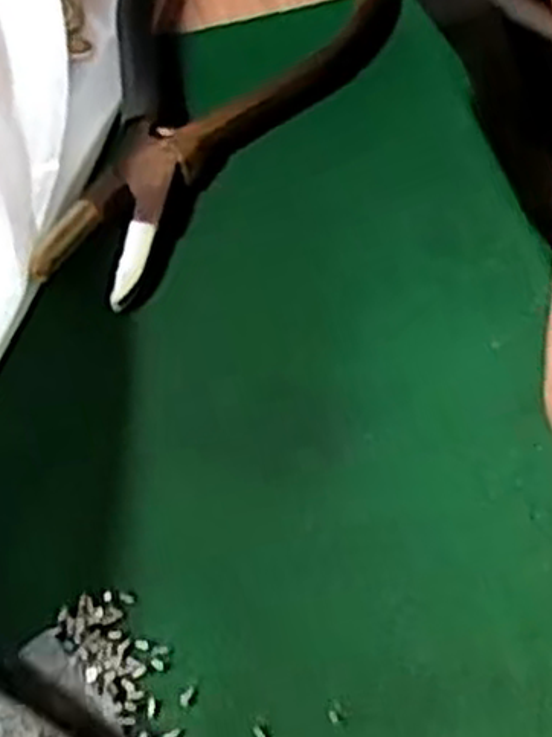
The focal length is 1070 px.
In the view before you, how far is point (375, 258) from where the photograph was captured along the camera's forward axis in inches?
11.20

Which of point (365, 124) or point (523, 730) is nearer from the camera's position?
point (523, 730)

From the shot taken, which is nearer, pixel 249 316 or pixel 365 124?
pixel 249 316

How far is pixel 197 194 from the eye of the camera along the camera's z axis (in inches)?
11.66

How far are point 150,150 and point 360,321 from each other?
7.6cm

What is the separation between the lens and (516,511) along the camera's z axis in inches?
9.52

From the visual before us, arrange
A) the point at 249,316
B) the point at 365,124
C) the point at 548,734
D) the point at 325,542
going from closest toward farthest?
1. the point at 548,734
2. the point at 325,542
3. the point at 249,316
4. the point at 365,124

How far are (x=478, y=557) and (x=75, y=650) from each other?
8.8cm

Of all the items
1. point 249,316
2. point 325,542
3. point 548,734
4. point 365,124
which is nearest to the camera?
point 548,734

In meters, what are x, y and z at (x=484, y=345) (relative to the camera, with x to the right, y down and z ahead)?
(0.051, -0.006, 0.264)

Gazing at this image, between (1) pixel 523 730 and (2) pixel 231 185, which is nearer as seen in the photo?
(1) pixel 523 730

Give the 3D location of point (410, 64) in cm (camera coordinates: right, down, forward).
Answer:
(4.1, -9.2, 31.9)

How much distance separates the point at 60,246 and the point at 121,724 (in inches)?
4.78

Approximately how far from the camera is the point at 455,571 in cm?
23.6

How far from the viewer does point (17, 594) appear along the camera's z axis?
23.4cm

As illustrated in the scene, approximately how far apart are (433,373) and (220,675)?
0.088 metres

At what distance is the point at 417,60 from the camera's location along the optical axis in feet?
1.045

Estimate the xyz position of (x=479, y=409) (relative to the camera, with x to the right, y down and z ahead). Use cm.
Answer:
(4.8, 0.9, 25.6)

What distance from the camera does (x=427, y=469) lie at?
25.0cm

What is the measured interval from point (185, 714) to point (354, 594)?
43mm

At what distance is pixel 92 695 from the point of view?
8.82 inches

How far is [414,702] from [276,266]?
0.117 meters

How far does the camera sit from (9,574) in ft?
0.773
